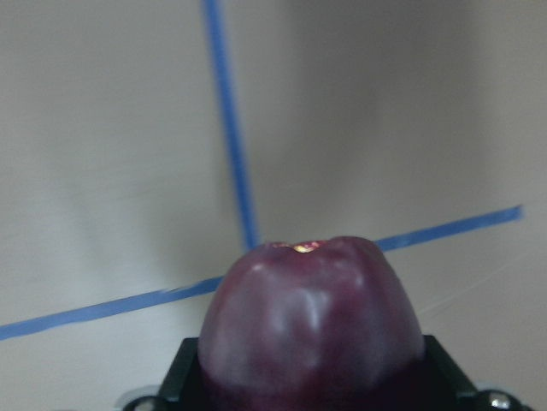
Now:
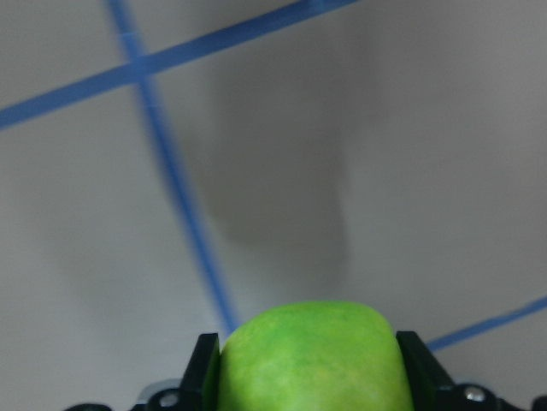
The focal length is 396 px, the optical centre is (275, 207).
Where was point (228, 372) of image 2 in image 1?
moved
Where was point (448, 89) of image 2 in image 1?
[8, 39]
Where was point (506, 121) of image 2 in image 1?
[77, 84]
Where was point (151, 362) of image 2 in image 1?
out of view
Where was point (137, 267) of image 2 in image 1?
out of view
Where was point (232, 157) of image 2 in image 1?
out of view
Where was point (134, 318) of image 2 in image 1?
out of view
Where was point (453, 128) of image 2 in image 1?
[18, 81]
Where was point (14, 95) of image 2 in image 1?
out of view
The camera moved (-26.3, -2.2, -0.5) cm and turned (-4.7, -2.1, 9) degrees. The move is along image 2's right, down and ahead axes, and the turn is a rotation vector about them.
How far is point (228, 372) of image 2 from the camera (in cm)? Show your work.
Match in image 1: it moved, so can't triangulate
Depth by eye: about 14.1 cm
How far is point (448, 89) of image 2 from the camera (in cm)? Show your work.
Match in image 1: (8, 39)
Lens distortion: small
With the camera's turn undone = (8, 39) rotated by (4.7, 2.1, -9) degrees = (-6, 48)
Disparity in x = -6 - 448 = -454 px
Pixels from centre = -6 - 275 = -281 px
Depth = (focal length * move right - pixels from centre * move ahead) / disparity = (396 * (-26.3) - (-281) * (-0.5)) / (-454) = (-10414.8 - 140.5) / (-454) = -10555.3 / (-454) = 23.2 cm
